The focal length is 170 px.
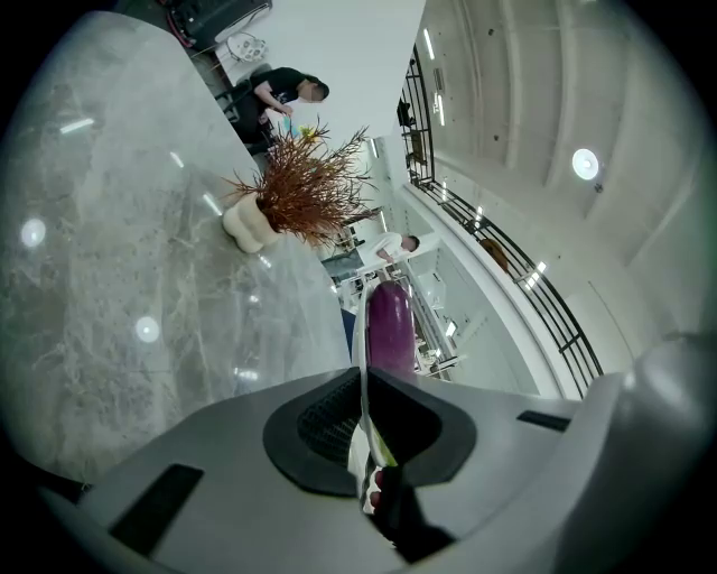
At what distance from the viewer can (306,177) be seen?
0.693 ft

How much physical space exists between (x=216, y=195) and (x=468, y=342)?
15.510 ft

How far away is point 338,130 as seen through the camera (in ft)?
6.832

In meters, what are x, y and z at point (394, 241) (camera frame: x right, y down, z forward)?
(0.477, -0.627, 2.295)

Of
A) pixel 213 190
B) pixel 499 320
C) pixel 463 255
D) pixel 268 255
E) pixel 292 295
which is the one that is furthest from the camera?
pixel 463 255

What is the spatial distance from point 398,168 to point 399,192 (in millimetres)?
684

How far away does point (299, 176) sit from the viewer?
0.209 m

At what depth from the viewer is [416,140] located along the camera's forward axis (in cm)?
382.7

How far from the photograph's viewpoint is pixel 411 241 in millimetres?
2403

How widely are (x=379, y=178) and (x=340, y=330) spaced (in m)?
5.992

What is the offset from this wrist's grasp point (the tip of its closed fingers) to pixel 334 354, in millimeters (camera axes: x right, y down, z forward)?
(-99, 183, 449)

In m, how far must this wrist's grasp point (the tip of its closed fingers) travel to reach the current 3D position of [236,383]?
0.212

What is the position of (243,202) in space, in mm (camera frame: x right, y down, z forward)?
(-197, -142, 236)

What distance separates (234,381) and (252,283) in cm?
18.3

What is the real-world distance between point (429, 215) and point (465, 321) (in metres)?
2.567

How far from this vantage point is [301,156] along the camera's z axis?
19.9 centimetres

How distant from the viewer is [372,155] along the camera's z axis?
4.573 metres

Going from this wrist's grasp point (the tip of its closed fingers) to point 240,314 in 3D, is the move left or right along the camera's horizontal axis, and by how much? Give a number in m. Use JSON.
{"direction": "left", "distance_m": 0.205}

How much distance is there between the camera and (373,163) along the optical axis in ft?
15.732

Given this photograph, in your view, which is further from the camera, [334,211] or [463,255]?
[463,255]

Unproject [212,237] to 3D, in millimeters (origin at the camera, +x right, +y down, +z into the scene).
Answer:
(-246, -82, 222)

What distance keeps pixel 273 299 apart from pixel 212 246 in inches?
6.62

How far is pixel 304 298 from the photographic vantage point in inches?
19.59

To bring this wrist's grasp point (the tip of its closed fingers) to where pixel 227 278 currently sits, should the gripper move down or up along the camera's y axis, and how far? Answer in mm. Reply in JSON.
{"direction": "up", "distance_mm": 66}

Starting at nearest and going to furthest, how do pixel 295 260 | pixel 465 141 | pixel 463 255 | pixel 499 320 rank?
pixel 295 260 < pixel 499 320 < pixel 463 255 < pixel 465 141

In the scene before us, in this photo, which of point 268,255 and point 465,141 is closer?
point 268,255

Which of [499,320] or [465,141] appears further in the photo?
[465,141]
